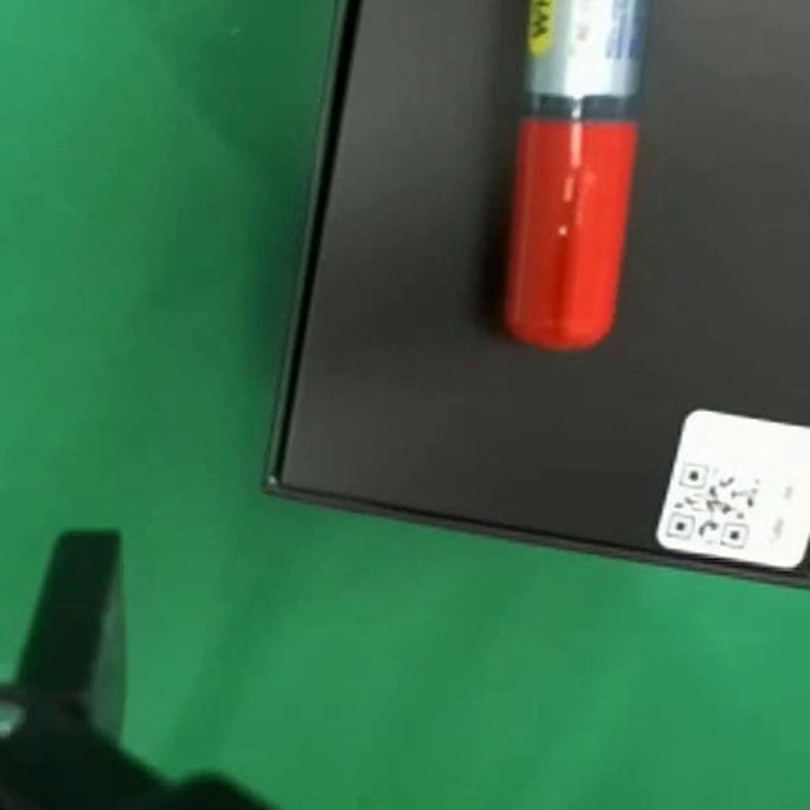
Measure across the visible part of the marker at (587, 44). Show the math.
True size ~ 1.7 cm
Edge pixels: (529, 40), (641, 49)
Size in the image = sqrt((641 - 529)**2 + (49 - 40)**2) = 112 px
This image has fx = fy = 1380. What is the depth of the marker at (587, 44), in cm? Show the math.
Distance from the camera = focal length * true size / size in the image = 1380 * 1.7 / 112 = 20.9 cm
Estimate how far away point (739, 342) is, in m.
0.232
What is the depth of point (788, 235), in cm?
22.7
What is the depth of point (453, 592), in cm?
33.0
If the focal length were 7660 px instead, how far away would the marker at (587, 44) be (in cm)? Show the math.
Distance from the camera = focal length * true size / size in the image = 7660 * 1.7 / 112 = 116.3 cm
